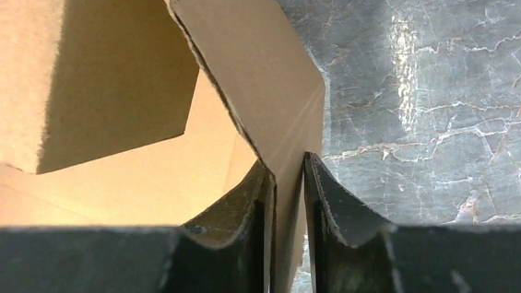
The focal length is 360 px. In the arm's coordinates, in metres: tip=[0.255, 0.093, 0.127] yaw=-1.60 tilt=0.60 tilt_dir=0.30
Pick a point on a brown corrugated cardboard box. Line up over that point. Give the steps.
Brown corrugated cardboard box: pixel (124, 132)
Spot straight below the gripper: (323, 91)
Gap right in the picture ≈ -0.053 m
Gap up in the picture ≈ 0.019 m (measured in the arm's xy plane; from this camera angle, the point appears below the landing spot)
Picture right, in the arm's axes = (cos(yaw), sin(yaw)) = (cos(-1.60), sin(-1.60)) = (-0.029, -1.000)
Picture up, in the arm's axes = (-sin(yaw), cos(yaw)) = (1.000, -0.029)
Move = gap right * picture right + gap up * picture up = -0.053 * (-0.029, -1.000) + 0.019 * (1.000, -0.029) = (0.021, 0.052) m
New position = tip + move = (0.255, 0.093) + (0.021, 0.052) = (0.276, 0.145) m
Distance to move = sqrt(0.021^2 + 0.052^2) = 0.056 m
Lined up already (within 0.02 m)? 0.056 >= 0.02, so no
